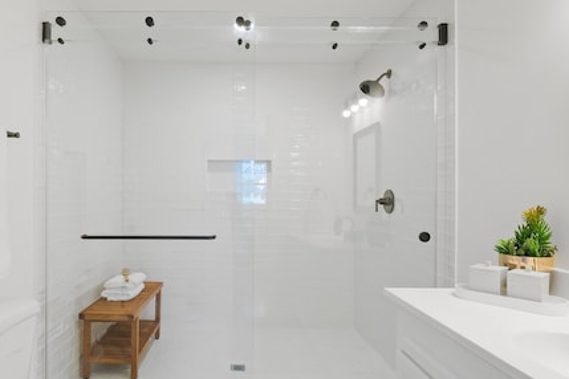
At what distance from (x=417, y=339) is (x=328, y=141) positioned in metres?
1.25

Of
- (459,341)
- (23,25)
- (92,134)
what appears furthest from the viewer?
(92,134)

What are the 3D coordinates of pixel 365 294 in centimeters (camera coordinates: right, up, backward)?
(46, -62, -233)

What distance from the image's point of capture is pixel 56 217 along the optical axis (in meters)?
1.94

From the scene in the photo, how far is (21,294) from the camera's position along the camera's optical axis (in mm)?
1683

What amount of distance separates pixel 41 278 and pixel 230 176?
3.72ft

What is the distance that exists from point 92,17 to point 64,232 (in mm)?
1209

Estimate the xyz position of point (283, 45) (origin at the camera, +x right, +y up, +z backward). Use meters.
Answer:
(-0.02, 0.83, -2.26)

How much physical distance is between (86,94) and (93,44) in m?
0.29

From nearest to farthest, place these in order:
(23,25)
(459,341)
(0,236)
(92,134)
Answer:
(459,341) < (0,236) < (23,25) < (92,134)

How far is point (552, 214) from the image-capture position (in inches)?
60.2

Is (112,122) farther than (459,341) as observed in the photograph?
Yes

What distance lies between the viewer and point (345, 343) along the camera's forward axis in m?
2.33

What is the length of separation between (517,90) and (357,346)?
1.56 metres

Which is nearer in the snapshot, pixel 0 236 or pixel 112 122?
pixel 0 236

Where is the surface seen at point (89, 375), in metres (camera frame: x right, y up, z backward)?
(-1.08, -1.03, -1.99)

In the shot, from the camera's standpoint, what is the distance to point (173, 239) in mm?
2082

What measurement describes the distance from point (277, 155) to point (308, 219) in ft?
1.36

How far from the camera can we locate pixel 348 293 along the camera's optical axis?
2.34 metres

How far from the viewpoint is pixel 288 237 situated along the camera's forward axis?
7.45 feet

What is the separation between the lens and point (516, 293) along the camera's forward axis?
1.35 meters

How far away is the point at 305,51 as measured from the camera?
2292 mm
